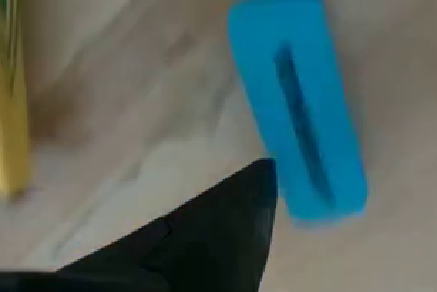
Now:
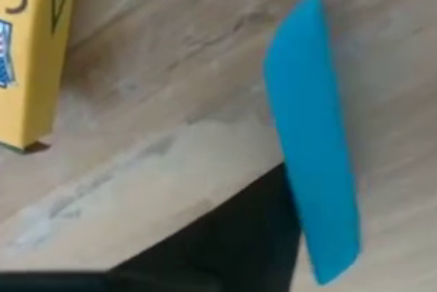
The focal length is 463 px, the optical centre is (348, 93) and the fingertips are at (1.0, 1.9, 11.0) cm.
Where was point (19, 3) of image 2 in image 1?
out of view
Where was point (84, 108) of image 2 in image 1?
[58, 155]
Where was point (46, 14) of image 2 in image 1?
[1, 81]
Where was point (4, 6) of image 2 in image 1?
out of view
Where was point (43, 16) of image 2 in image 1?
out of view
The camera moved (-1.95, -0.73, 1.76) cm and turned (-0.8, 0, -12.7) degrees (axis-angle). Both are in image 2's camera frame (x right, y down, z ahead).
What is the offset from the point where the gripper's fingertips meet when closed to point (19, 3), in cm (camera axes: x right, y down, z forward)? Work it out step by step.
Match in image 1: out of view, so can't triangulate
Depth by eye ≈ 9.2 cm
Right of the camera = (x - centre x) · depth / focal length = (19 - 348) · 9.2 / 463 = -6.5 cm
Down from the camera = (y - centre y) · depth / focal length = (3 - 93) · 9.2 / 463 = -1.8 cm
From the fingertips = (right, down, depth) - fingertips = (-6.5, -1.8, 9.2) - (1.0, 1.9, 11.0) = (-7.5, -3.7, -1.8) cm
Between the fingers? no
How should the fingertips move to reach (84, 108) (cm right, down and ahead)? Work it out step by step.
Match in image 1: (58, 155)
Lens distortion: small
Without the rotation = (58, 155) rotated by (0.8, 0, 12.7) degrees = (52, 83)
Parallax in x = 52 - 84 = -32 px
Pixels from centre = 52 - 348 = -296 px
Depth = (focal length · move right - pixels from centre · move ahead) / parallax = (463 · (-1.95) - (-296) · 1.76) / (-32) = (-902.85 - (-520.96)) / (-32) = -381.89 / (-32) = 11.9 cm
Right of the camera = (x - centre x) · depth / focal length = (84 - 348) · 11.9 / 463 = -6.8 cm
Down from the camera = (y - centre y) · depth / focal length = (108 - 93) · 11.9 / 463 = 0.4 cm
From the fingertips = (right, down, depth) - fingertips = (-6.8, 0.4, 11.9) - (1.0, 1.9, 11.0) = (-7.8, -1.5, 0.9) cm
Between the fingers? no
